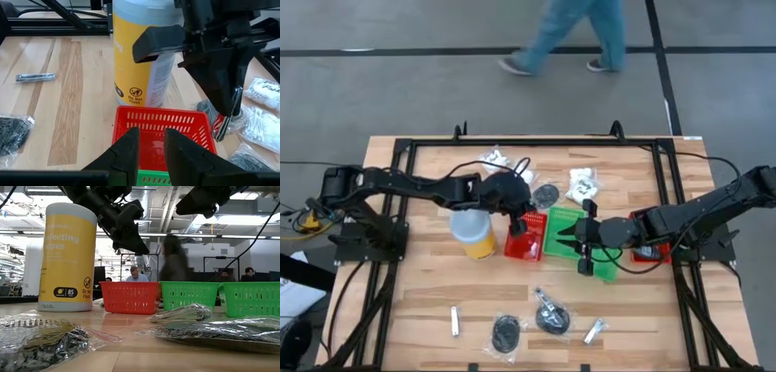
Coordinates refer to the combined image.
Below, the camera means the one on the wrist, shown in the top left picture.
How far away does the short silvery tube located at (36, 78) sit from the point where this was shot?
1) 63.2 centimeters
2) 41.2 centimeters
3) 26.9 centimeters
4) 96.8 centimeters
2
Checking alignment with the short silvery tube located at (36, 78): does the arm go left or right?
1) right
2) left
2
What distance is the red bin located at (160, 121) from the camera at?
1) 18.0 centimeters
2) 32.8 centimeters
2
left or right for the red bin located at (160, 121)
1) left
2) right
2
